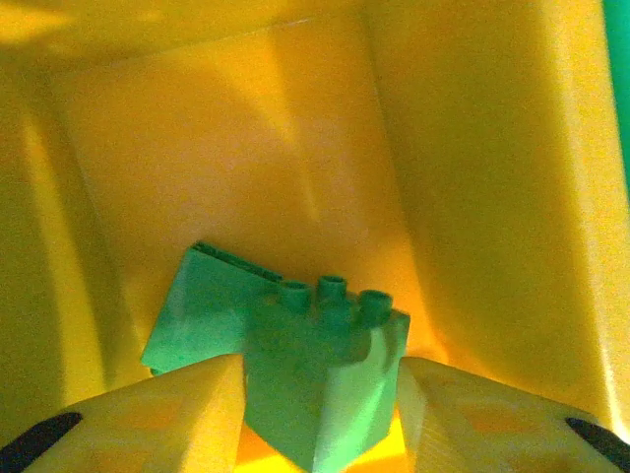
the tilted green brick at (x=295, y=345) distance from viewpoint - 96 mm
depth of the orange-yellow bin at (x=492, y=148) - 75 mm
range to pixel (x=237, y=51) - 119 mm
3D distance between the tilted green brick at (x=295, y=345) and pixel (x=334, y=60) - 88 mm
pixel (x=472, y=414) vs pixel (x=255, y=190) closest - Pixel (x=472, y=414)
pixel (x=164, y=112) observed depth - 119 mm
